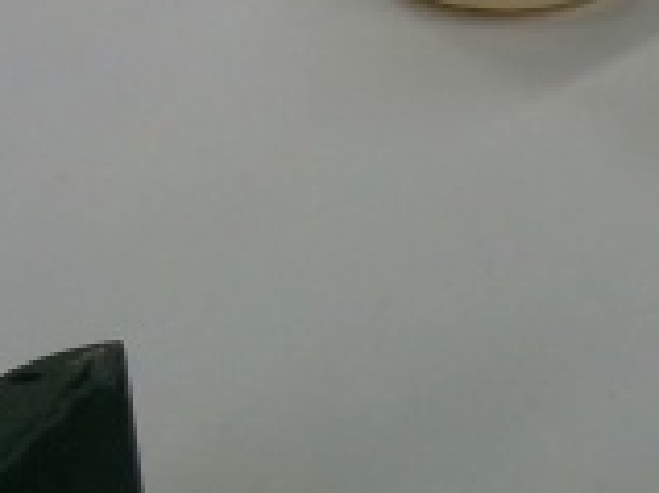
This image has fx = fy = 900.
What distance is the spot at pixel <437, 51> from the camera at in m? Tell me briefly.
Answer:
Estimated at 0.283 metres.
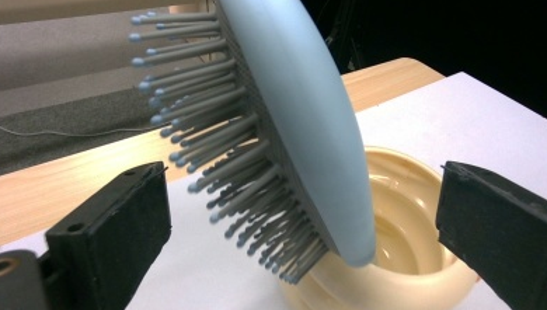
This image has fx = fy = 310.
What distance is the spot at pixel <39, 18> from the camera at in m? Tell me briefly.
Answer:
Estimated at 1.175 metres.
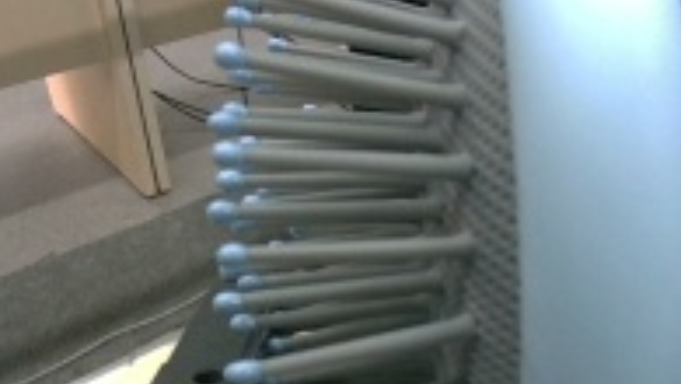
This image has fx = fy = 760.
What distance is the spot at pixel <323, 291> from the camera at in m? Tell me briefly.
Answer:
Estimated at 0.088 metres.
